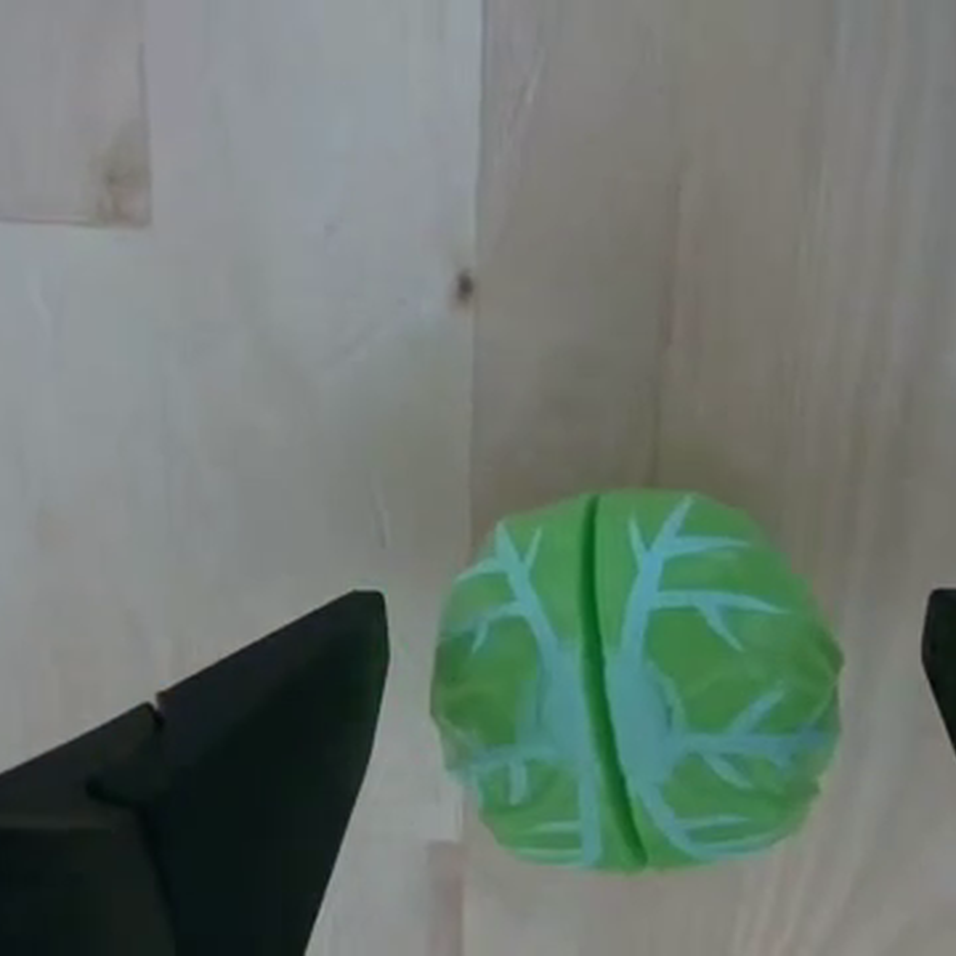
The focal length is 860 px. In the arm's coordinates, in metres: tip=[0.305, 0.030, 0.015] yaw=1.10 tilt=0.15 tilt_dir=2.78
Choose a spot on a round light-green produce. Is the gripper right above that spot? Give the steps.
Round light-green produce: at (633, 683)
Spot straight below the gripper: (665, 636)
Gap right in the image ≈ -0.004 m
Gap up in the image ≈ 0.000 m
Image right, in the arm's axes = (cos(yaw), sin(yaw)) = (cos(1.10), sin(1.10)) = (0.454, 0.891)
Image up, in the arm's axes = (-sin(yaw), cos(yaw)) = (-0.891, 0.454)
Move = gap right × image right + gap up × image up = -0.004 × (0.454, 0.891) + 0.000 × (-0.891, 0.454) = (-0.002, -0.004) m
Target = tip + move = (0.305, 0.030) + (-0.002, -0.004) = (0.303, 0.026) m
Length of the move = √((-0.002)² + (-0.004)²) = 0.004 m
Lined up (within 0.02 m)? 0.004 < 0.02, so yes
